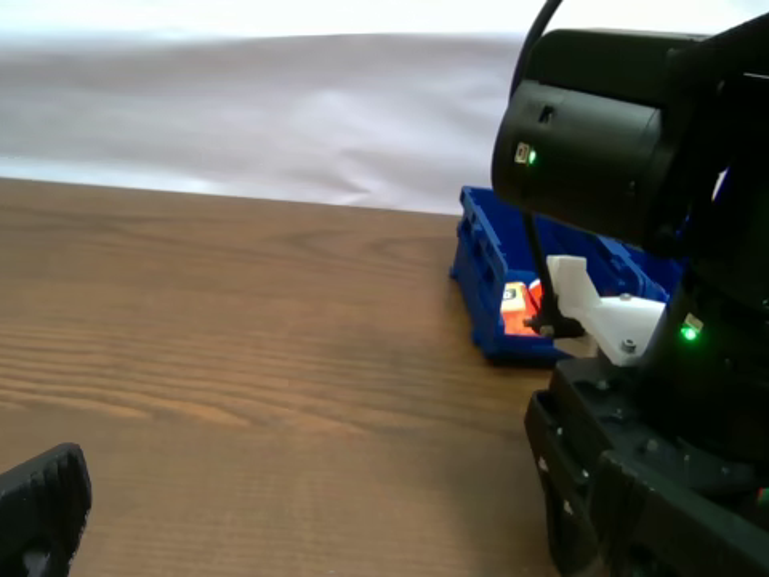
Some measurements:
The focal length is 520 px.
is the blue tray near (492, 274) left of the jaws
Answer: no
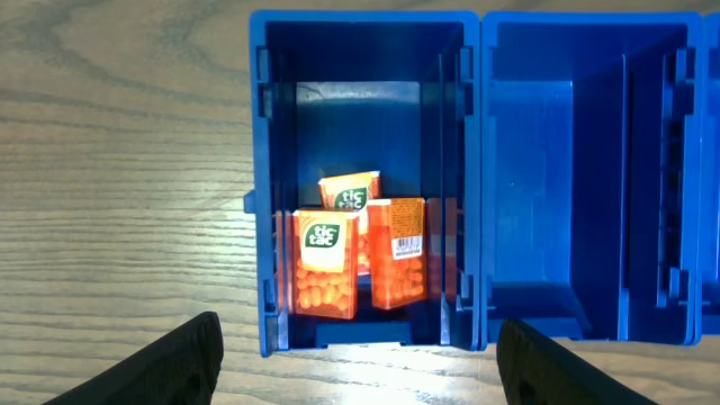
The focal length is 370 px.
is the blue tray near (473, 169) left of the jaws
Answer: no
